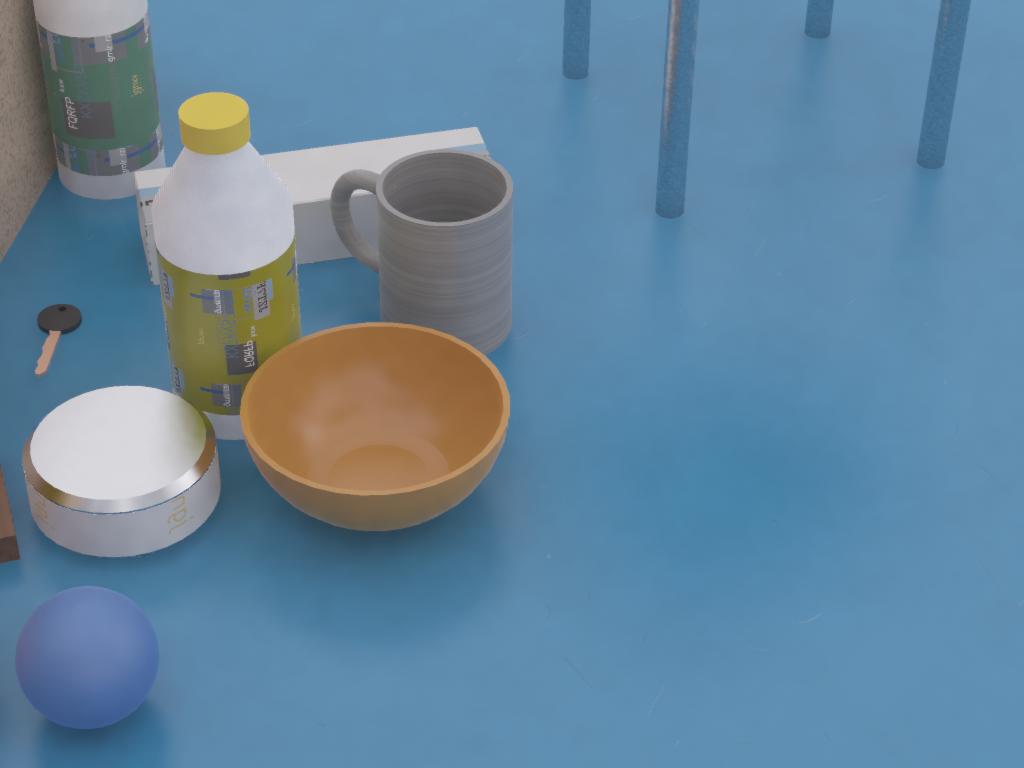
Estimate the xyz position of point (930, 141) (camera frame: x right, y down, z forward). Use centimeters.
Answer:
(22.9, -13.3, 117.1)

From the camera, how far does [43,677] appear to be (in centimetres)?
82.8

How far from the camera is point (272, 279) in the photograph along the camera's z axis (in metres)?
0.952

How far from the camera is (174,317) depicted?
966 millimetres

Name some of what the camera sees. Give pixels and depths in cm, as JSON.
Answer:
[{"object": "key", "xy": [55, 326], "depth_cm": 106.0}, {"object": "ball", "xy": [87, 657], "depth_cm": 82.5}]

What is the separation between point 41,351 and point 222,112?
195 millimetres

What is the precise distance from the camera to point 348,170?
110.5 cm

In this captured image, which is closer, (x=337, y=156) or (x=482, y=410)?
(x=482, y=410)

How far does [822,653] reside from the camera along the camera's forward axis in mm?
897

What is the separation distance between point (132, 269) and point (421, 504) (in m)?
0.271

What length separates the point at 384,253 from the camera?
1025mm

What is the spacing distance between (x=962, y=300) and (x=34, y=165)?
1.615 feet

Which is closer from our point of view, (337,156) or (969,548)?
(969,548)

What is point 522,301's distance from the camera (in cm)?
108.4

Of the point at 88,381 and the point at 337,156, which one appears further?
the point at 337,156

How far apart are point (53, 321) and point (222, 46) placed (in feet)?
0.916

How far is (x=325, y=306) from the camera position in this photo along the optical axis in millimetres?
1080

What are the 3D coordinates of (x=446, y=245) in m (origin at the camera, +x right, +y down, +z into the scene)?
(-0.031, -0.065, 1.001)
